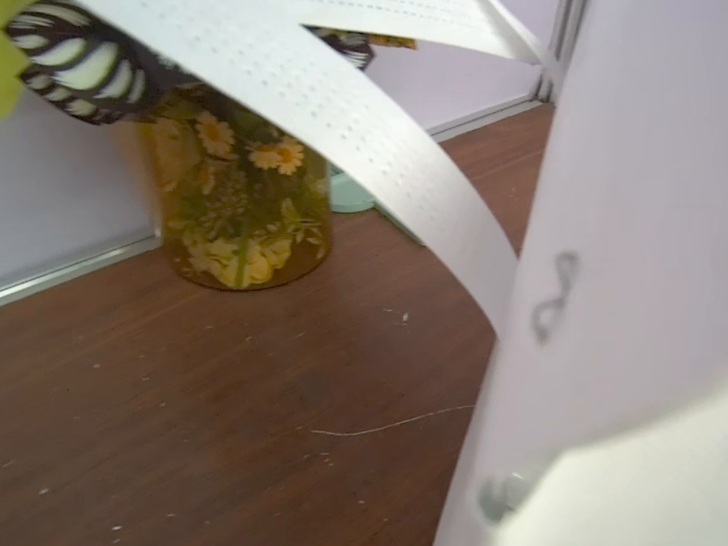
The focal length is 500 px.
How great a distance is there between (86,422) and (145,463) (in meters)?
0.054

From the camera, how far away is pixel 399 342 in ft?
1.325

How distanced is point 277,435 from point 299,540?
0.073 m

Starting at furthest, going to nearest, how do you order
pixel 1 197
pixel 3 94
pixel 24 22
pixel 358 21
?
pixel 1 197, pixel 3 94, pixel 24 22, pixel 358 21

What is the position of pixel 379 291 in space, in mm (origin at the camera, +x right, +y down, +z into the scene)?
(16, 17, 450)

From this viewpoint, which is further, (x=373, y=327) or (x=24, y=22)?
(x=373, y=327)

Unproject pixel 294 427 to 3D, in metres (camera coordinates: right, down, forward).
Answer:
(-0.046, 0.102, 0.352)

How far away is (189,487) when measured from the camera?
0.324 m

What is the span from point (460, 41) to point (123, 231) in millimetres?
409

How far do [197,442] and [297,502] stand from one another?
8.1 cm

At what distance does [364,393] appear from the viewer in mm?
369

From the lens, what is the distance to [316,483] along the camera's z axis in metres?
0.320

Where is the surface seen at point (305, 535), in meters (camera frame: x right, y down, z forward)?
(-0.035, 0.148, 0.296)

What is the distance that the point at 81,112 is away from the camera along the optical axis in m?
0.270

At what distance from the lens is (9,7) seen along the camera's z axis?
0.927 ft

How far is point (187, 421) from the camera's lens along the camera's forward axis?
36.1 centimetres

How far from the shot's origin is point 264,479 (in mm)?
325

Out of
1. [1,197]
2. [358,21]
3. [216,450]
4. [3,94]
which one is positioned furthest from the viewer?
[1,197]

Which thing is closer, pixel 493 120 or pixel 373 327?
pixel 373 327

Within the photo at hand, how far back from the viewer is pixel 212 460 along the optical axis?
337 millimetres

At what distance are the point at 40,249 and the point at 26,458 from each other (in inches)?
7.35

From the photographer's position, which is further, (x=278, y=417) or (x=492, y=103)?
(x=492, y=103)

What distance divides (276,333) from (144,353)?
0.301 feet
